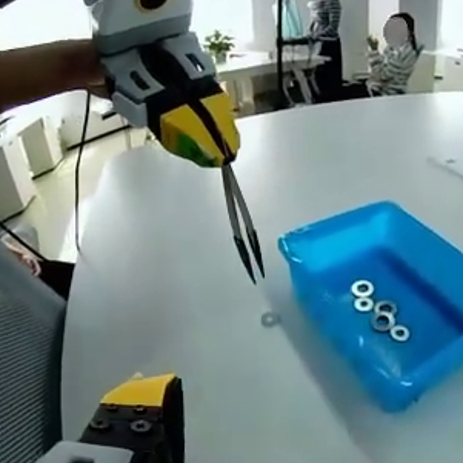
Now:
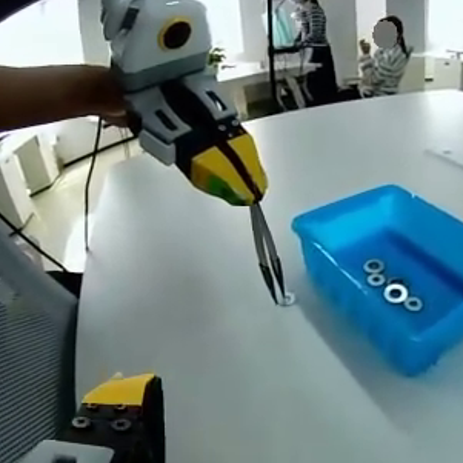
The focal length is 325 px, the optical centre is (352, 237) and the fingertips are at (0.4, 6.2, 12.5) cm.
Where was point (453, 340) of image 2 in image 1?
[439, 377]
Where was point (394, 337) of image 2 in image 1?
[376, 375]
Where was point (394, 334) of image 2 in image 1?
[376, 372]
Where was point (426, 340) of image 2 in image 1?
[408, 384]
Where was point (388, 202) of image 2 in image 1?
[383, 220]
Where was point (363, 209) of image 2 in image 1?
[356, 228]
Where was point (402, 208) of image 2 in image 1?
[397, 227]
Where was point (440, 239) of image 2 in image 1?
[435, 264]
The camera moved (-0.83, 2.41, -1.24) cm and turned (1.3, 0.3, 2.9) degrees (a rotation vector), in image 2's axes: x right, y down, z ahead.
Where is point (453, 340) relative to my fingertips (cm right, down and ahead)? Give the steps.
Match in image 1: (439, 377)
Lens distortion: too large to triangulate
Estimated depth ≈ 21.0 cm
Right of the camera ≈ 7.0 cm
Down from the camera ≈ 7.1 cm
Offset = (right, down, depth) - fingertips = (7.0, 7.1, 21.0) - (0.4, 6.2, 12.5) = (6.6, 0.9, 8.5) cm
Between the fingers? no
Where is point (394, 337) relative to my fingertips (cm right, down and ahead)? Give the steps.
Match in image 1: (376, 375)
Lens distortion: too large to triangulate
Estimated depth ≈ 19.7 cm
Right of the camera ≈ 2.6 cm
Down from the camera ≈ 6.3 cm
Offset = (right, down, depth) - fingertips = (2.6, 6.3, 19.7) - (0.4, 6.2, 12.5) = (2.2, 0.1, 7.2) cm
Between the fingers? no
